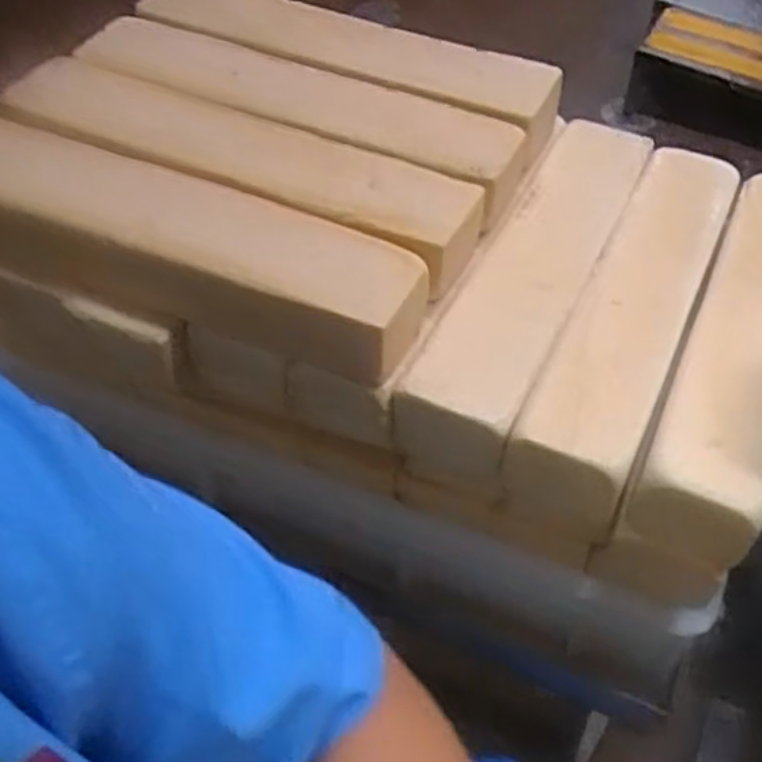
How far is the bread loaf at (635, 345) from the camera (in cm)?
67.1
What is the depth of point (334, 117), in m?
0.663
